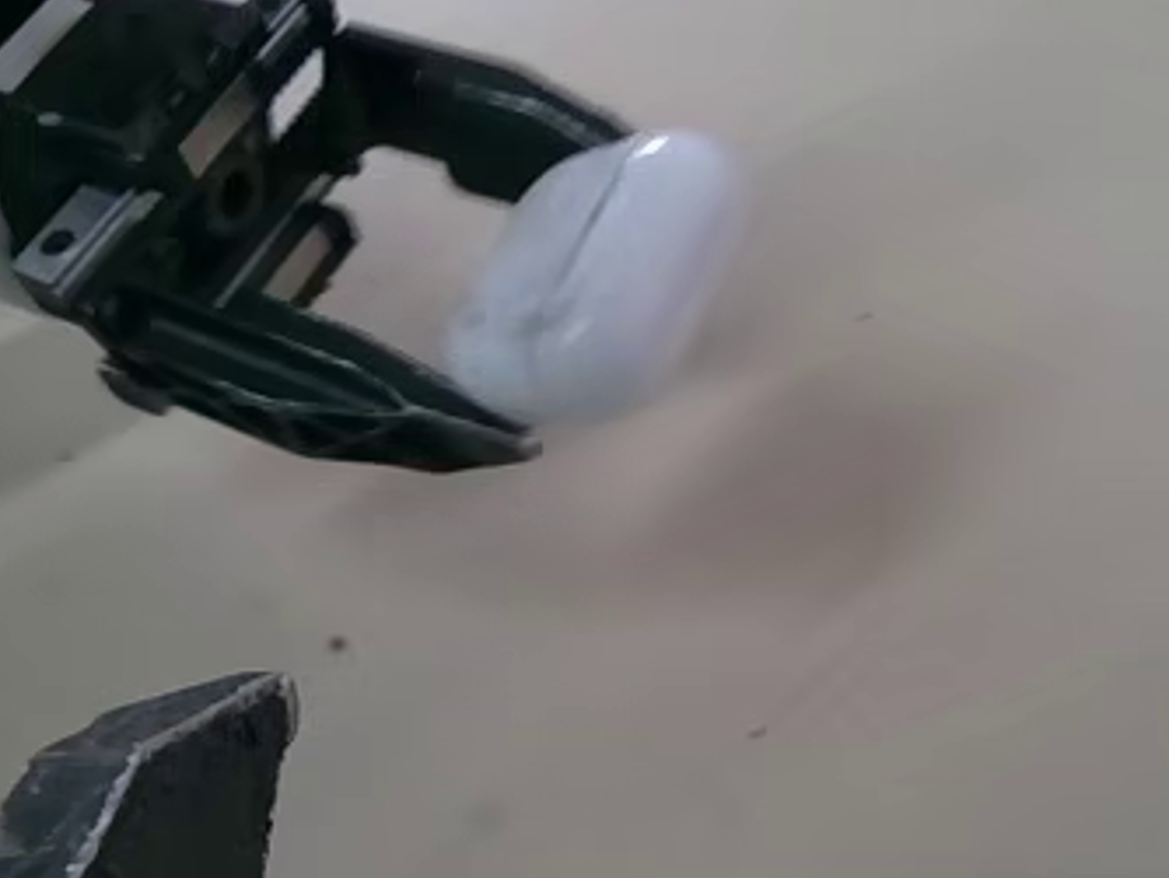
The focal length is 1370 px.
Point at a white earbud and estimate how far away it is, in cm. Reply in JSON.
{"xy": [596, 292], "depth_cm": 20.8}
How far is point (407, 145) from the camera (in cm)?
26.8
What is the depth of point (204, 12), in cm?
24.3
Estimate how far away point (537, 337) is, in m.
0.210
